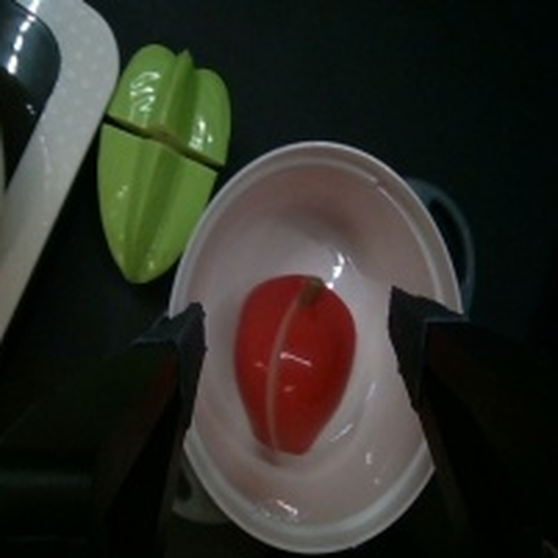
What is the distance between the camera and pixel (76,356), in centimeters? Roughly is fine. around 19 centimeters
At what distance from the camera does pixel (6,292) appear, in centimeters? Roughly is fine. around 16 centimeters
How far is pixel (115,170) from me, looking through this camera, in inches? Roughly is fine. around 7 inches
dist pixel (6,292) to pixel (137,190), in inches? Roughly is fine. around 2 inches
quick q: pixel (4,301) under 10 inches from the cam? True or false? true
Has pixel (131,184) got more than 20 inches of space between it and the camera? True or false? false
